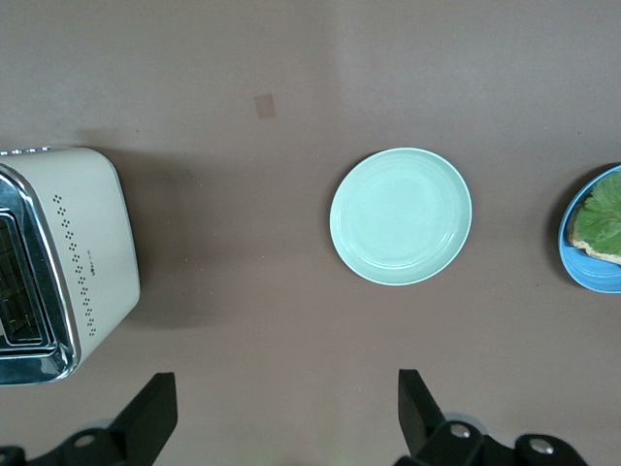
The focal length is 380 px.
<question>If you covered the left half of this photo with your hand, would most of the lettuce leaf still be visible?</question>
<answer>yes</answer>
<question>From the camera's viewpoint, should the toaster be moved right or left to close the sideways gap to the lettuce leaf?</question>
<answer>right</answer>
